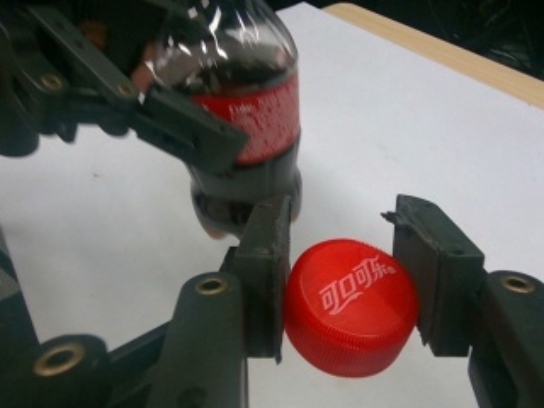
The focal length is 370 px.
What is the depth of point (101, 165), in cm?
35.5
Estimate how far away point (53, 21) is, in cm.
12.8
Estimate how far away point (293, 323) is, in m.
0.081
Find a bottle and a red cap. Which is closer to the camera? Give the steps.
Bottle: at (226, 55), depth ≈ 14.1 cm
Red cap: at (349, 303), depth ≈ 8.0 cm
Depths: 8.0 < 14.1
Answer: red cap
